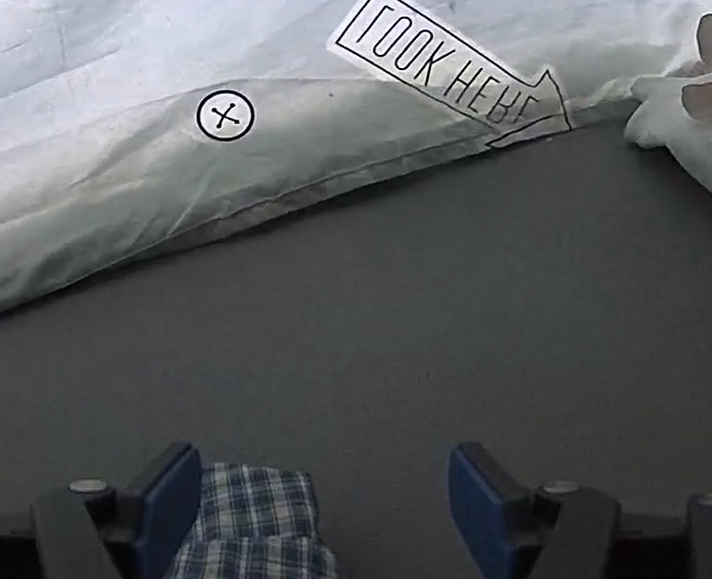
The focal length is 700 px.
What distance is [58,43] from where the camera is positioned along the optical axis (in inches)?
11.66

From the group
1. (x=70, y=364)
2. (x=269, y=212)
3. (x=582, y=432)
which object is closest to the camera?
(x=582, y=432)

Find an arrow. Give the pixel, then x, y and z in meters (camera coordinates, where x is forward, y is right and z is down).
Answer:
(443,65), at (0.372, 0.049, -0.122)

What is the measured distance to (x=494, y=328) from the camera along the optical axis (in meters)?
0.29

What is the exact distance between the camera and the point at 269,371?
0.974ft

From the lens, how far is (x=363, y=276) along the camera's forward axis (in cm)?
32.9

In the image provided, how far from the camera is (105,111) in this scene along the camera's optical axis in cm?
33.3

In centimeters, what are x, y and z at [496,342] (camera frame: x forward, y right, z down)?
(28.8, 5.8, 2.2)

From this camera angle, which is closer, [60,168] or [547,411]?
[547,411]

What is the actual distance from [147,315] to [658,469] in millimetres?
239

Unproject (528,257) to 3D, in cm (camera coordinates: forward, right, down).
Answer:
(32.0, 8.0, -1.4)

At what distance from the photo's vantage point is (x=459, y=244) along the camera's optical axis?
33.3 cm

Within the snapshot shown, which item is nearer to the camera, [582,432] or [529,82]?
[582,432]

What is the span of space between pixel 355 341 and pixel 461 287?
0.179 ft

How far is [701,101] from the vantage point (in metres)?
0.30

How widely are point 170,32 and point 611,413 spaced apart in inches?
10.26

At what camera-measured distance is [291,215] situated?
36.9 centimetres

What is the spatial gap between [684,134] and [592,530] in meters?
0.28
